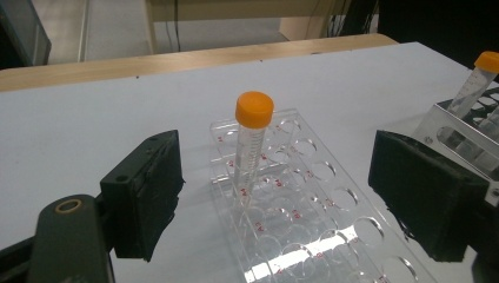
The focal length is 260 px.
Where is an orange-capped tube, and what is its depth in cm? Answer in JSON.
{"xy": [255, 103], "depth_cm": 14.1}
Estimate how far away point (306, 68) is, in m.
0.433
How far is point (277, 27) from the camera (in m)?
2.400
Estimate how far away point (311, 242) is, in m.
0.142
